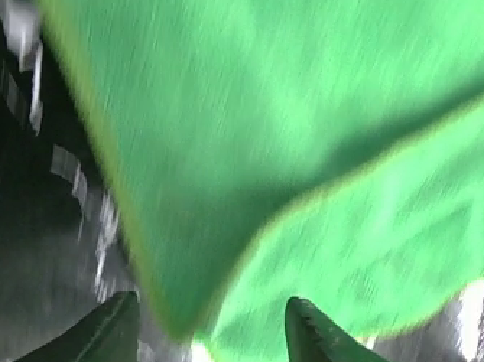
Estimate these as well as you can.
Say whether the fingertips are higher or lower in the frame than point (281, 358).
higher
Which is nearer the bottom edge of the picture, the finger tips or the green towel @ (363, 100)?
the finger tips
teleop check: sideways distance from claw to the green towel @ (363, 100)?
right by 4.6 centimetres
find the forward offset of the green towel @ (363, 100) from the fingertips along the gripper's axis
6.5 centimetres
